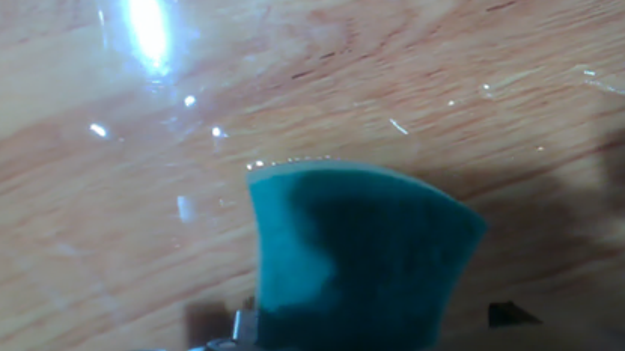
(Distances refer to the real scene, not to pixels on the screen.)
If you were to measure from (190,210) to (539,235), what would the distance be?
12.7cm

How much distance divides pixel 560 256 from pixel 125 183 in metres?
0.160

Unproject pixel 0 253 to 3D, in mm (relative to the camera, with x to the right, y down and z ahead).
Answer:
(-110, 28, 234)

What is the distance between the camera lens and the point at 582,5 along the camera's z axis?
0.817 feet

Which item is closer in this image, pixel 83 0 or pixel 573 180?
pixel 83 0

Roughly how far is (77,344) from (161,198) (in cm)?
6.1

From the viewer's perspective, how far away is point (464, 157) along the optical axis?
25.0 cm

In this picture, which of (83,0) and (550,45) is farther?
(550,45)

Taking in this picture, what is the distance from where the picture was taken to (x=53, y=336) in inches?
9.44

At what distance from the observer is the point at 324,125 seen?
0.797 feet

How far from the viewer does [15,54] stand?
228 millimetres

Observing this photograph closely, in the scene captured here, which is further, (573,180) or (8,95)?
(573,180)

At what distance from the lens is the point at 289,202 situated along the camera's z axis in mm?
216

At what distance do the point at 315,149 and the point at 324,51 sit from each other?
0.035 metres

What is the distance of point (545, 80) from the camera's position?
0.822 ft

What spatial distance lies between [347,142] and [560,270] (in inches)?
3.62

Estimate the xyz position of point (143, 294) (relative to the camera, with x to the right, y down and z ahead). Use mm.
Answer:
(-61, 43, 242)

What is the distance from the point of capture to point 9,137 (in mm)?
230

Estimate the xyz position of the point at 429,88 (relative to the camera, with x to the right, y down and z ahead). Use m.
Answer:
(0.042, -0.031, 0.246)

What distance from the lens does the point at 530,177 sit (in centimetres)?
25.4

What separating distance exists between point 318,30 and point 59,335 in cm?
14.3
